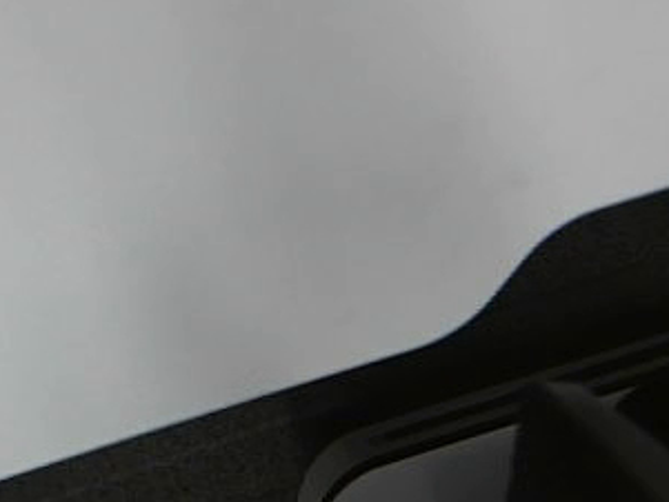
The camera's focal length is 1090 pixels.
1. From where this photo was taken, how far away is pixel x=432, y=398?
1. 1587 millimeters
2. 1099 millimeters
2.
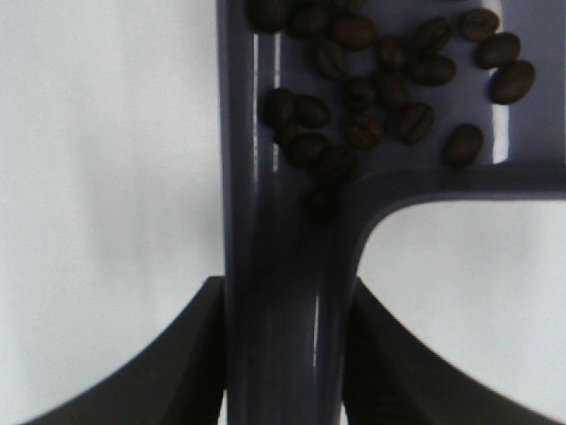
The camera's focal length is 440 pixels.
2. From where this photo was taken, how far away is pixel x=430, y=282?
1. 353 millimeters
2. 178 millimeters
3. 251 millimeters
2.
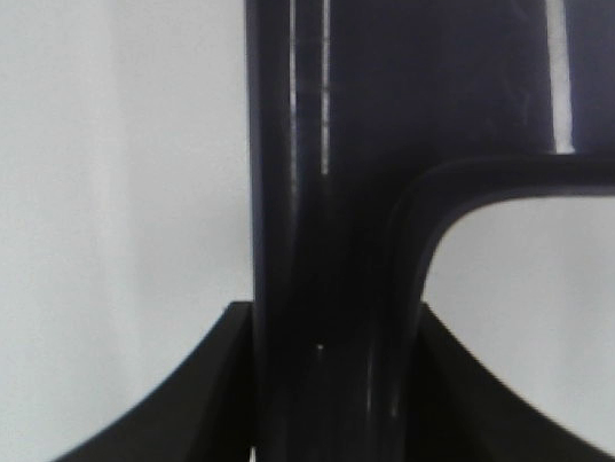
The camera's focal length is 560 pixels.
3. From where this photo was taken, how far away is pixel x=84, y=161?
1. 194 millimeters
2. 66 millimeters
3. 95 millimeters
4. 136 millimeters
1.
